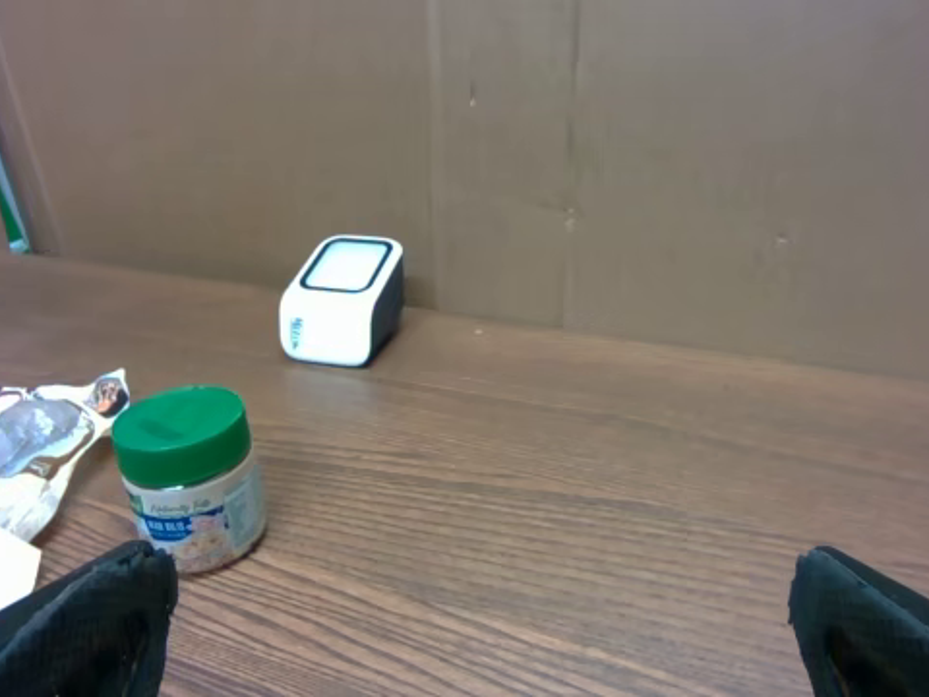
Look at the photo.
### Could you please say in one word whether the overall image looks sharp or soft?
Soft

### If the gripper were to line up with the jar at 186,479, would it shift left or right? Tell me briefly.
Left.

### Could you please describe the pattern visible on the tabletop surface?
The tabletop has a brown wood-grain pattern with streaky lines.

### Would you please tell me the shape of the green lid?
The green lid is round, like a short cylinder.

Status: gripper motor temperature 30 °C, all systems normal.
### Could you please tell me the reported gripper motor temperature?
It is 30 °C.

